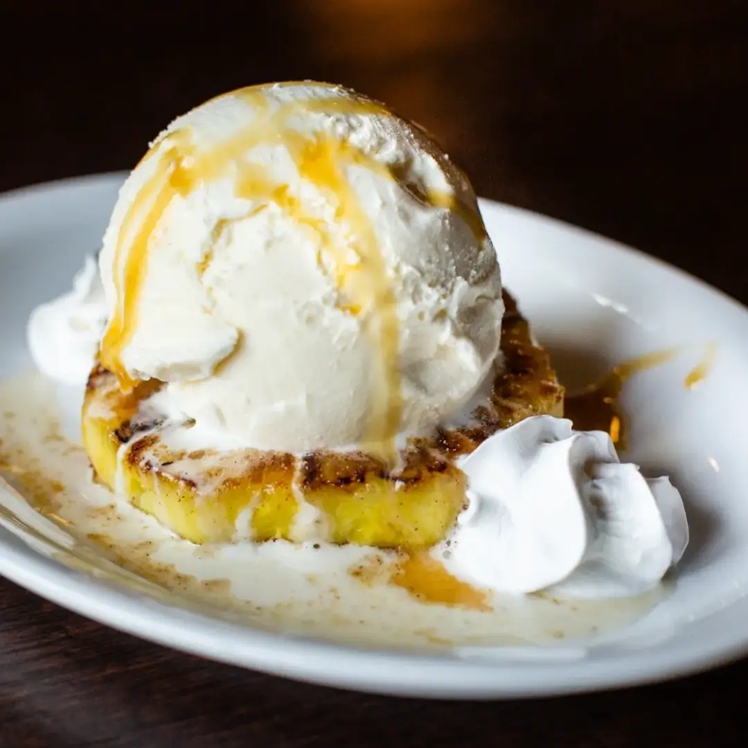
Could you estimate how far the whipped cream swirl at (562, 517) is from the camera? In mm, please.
Close to 229 mm.
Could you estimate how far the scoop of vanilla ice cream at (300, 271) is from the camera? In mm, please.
Close to 237 mm.
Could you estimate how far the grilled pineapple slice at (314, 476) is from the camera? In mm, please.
Close to 242 mm.
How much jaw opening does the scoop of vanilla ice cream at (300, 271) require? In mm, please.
71 mm or so.
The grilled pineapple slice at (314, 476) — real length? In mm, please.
Roughly 83 mm at its longest.
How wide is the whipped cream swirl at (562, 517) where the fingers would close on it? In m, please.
0.037 m wide.
